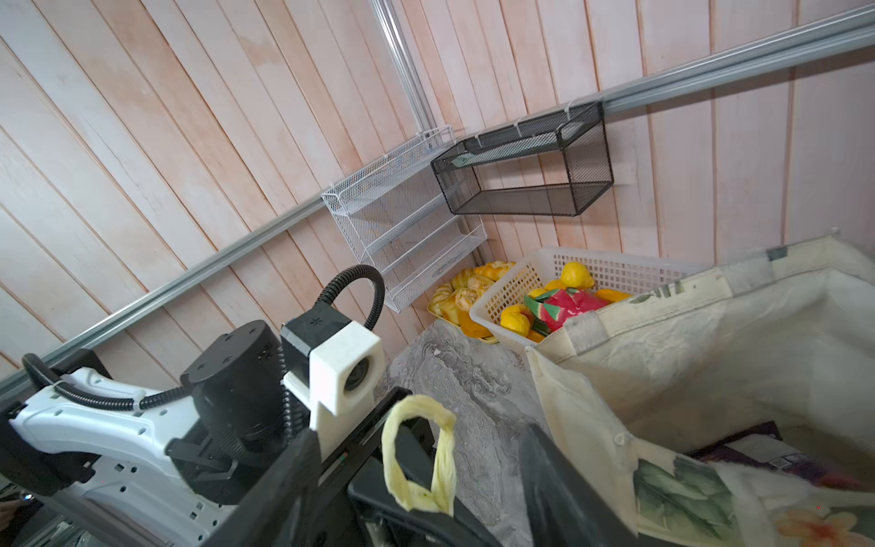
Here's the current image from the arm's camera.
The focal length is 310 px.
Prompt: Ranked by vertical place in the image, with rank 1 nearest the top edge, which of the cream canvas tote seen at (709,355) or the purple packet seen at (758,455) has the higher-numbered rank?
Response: The purple packet.

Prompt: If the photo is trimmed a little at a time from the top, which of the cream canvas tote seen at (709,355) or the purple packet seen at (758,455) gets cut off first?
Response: The cream canvas tote.

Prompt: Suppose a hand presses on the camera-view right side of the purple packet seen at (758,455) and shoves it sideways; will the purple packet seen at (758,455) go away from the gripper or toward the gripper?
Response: Toward the gripper.

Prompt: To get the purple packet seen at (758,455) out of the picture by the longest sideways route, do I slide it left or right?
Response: Left.

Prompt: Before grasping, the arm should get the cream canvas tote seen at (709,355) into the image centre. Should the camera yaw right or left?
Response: Right.

